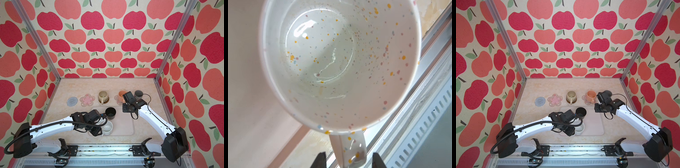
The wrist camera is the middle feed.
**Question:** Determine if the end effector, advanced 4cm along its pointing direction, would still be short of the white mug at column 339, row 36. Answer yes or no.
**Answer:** Yes.

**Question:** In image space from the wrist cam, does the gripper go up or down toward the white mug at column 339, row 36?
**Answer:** Up.

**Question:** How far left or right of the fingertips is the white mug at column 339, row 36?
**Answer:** Left by 0.7cm.

